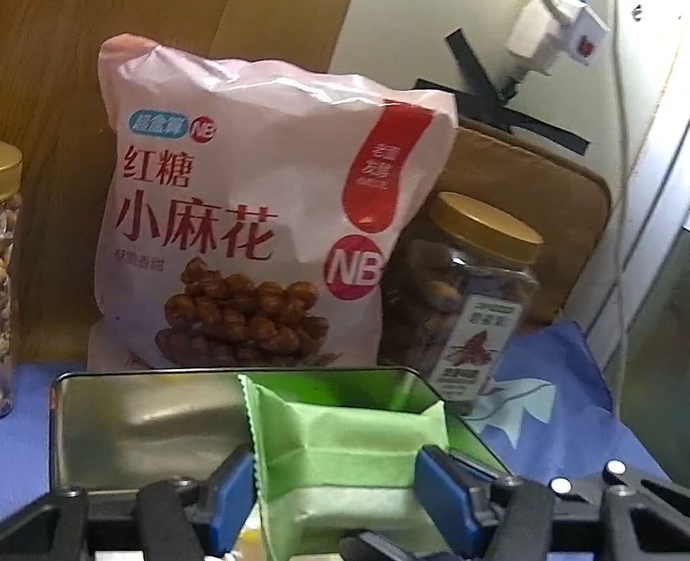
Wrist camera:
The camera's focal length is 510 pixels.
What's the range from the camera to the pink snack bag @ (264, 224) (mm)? 295 mm
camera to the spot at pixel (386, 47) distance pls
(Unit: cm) 35.6 cm
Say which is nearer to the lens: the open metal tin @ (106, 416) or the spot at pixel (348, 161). the open metal tin @ (106, 416)
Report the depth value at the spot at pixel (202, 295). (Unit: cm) 30.1 cm
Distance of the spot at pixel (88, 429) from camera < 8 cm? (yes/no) no
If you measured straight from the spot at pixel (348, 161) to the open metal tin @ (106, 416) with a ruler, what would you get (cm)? 20.6 cm
